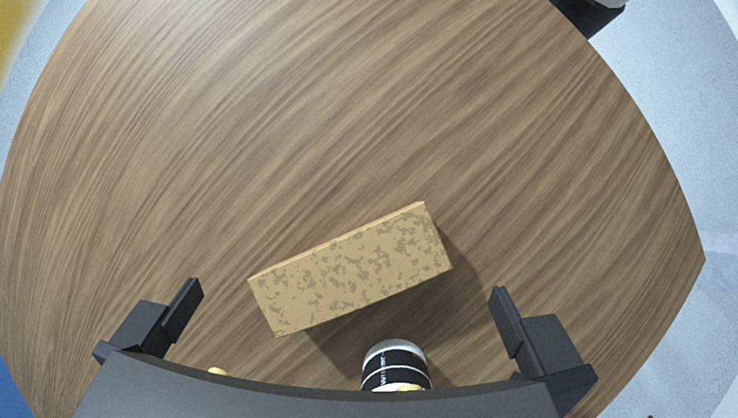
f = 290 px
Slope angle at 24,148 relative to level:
0°
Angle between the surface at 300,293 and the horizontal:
0°
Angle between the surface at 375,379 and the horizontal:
90°
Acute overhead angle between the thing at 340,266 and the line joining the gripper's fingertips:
25°
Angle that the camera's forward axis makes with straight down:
3°
